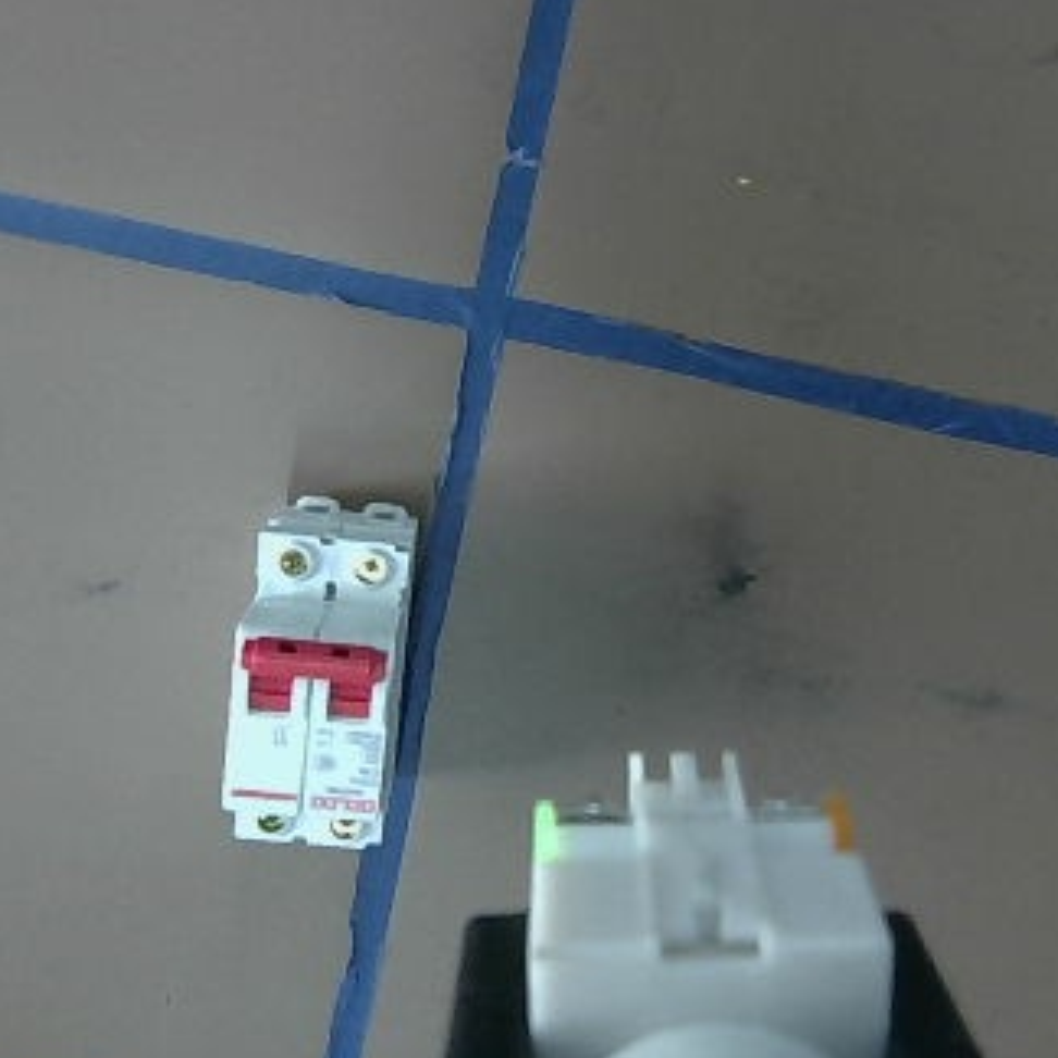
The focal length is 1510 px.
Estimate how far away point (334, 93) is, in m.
0.378
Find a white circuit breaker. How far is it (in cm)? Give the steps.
Pixel: (321, 631)
Endpoints: (298, 841), (334, 500)
Apparent size = sqrt((334 - 298)**2 + (841 - 500)**2) = 343 px
Physical size ~ 8.4 cm
Distance from the camera = focal length * physical size / apparent size = 1510 * 8.4 / 343 = 37.0 cm
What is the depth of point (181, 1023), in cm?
41.9
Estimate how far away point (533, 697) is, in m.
0.409
